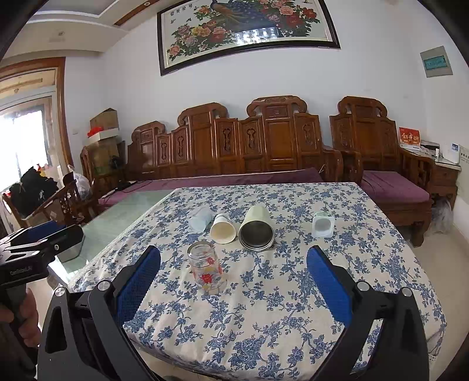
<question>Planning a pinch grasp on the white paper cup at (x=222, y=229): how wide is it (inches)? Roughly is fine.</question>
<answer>3 inches</answer>
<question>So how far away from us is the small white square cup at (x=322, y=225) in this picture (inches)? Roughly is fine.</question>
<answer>18 inches</answer>
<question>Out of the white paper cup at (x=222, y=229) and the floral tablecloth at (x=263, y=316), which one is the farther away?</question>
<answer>the white paper cup</answer>
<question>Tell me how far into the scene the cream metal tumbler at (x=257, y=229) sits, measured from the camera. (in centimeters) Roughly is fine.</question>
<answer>46 centimeters</answer>
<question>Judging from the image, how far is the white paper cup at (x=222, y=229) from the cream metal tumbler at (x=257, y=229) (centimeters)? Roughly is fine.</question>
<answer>10 centimeters</answer>
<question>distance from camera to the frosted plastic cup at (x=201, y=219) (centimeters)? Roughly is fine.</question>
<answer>57 centimeters</answer>
